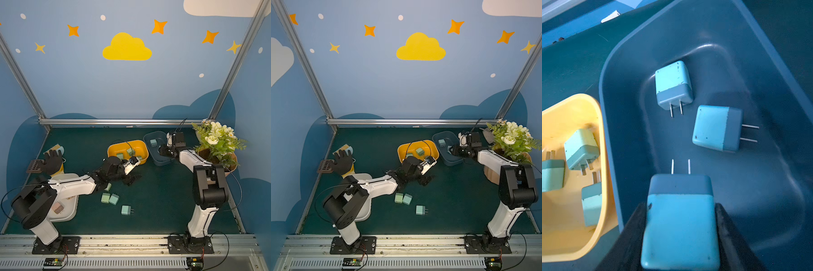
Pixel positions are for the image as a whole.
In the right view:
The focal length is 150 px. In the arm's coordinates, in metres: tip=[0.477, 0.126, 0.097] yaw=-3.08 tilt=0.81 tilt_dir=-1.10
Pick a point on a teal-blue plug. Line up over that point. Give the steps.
Teal-blue plug: pixel (681, 223)
Where the gripper would land: (682, 216)
Offset right in the picture ≈ 0.010 m
Offset up in the picture ≈ 0.005 m (as if seen from straight overhead; perspective puts the point's pixel below the landing spot)
Picture right, in the arm's axes = (cos(yaw), sin(yaw)) = (cos(-3.08), sin(-3.08)) = (-0.998, -0.062)
Picture up, in the arm's axes = (-sin(yaw), cos(yaw)) = (0.062, -0.998)
Move = offset right · picture right + offset up · picture up = 0.010 · (-0.998, -0.062) + 0.005 · (0.062, -0.998) = (-0.010, -0.006) m
Target = tip + move = (0.477, 0.126) + (-0.010, -0.006) = (0.467, 0.120) m
Length of the move = √((-0.010)² + (-0.006)²) = 0.012 m
Already lined up (within 0.02 m)? 0.012 < 0.02, so yes
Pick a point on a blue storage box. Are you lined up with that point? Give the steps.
Blue storage box: pixel (622, 117)
Where the gripper would land: (682, 216)
Offset right in the picture ≈ -0.088 m
Offset up in the picture ≈ 0.084 m
Picture right, in the arm's axes = (cos(yaw), sin(yaw)) = (cos(-3.08), sin(-3.08)) = (-0.998, -0.062)
Picture up, in the arm's axes = (-sin(yaw), cos(yaw)) = (0.062, -0.998)
Move = offset right · picture right + offset up · picture up = -0.088 · (-0.998, -0.062) + 0.084 · (0.062, -0.998) = (0.093, -0.078) m
Target = tip + move = (0.477, 0.126) + (0.093, -0.078) = (0.570, 0.048) m
Length of the move = √(0.093² + (-0.078)²) = 0.121 m
Lined up (within 0.02 m)? 0.121 ≥ 0.02, so no
